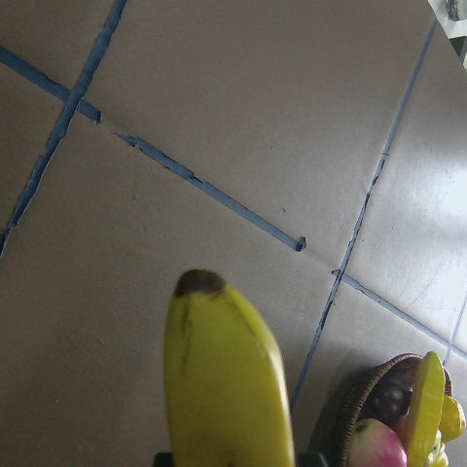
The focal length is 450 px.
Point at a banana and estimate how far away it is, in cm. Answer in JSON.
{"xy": [229, 417], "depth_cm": 12.6}
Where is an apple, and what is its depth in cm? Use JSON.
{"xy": [376, 447], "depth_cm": 55.9}
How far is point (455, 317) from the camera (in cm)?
82.5
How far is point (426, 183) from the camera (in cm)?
68.9
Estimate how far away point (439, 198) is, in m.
0.721
